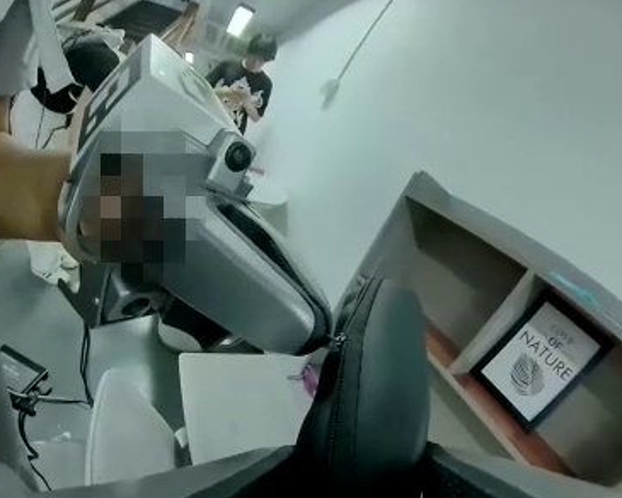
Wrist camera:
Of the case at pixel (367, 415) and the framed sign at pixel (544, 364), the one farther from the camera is the framed sign.
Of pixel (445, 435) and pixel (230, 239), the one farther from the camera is pixel (445, 435).
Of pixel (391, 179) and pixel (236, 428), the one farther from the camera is pixel (391, 179).
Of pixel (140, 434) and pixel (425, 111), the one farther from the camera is pixel (425, 111).
